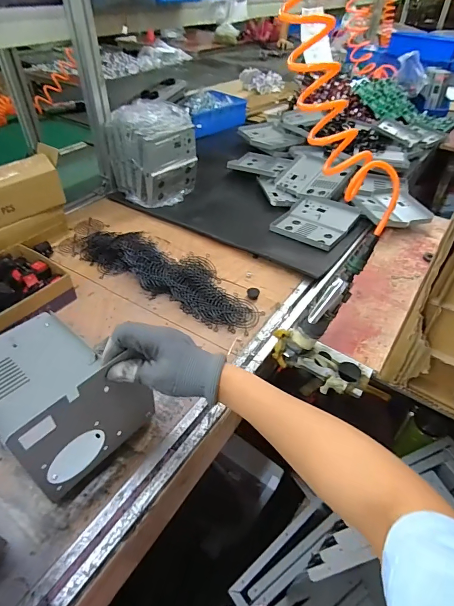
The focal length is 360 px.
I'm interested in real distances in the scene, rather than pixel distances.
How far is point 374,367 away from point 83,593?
18.64 inches

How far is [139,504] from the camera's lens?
42.3 centimetres

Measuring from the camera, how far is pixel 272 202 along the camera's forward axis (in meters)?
0.926

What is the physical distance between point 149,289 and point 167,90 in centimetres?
72.8

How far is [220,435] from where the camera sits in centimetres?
53.3

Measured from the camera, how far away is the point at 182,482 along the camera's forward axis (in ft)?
1.546

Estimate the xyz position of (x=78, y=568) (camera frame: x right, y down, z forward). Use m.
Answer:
(-0.154, 0.274, 0.375)

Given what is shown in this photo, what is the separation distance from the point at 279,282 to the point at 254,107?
1070 mm

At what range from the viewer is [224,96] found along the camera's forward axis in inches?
53.67

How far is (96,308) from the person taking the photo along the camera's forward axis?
667 mm

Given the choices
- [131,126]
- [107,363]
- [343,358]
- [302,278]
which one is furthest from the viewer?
[131,126]

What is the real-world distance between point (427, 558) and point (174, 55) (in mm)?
2551

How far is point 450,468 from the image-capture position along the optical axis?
608 mm

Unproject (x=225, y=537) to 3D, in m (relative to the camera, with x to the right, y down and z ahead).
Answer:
(-0.003, 0.588, 0.914)

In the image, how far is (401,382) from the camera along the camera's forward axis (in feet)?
1.731

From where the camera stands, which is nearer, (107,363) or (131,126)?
(107,363)

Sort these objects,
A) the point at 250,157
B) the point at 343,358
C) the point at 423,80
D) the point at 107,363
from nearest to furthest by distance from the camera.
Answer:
the point at 107,363
the point at 343,358
the point at 250,157
the point at 423,80

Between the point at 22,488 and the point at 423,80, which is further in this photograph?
the point at 423,80

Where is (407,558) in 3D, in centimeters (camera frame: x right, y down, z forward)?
(11.3, 15.9, 22.7)

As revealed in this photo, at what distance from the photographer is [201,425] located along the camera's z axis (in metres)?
0.496

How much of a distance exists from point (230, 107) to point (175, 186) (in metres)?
0.578

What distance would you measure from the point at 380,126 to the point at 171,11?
73.3 centimetres

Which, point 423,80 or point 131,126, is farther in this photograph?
point 423,80
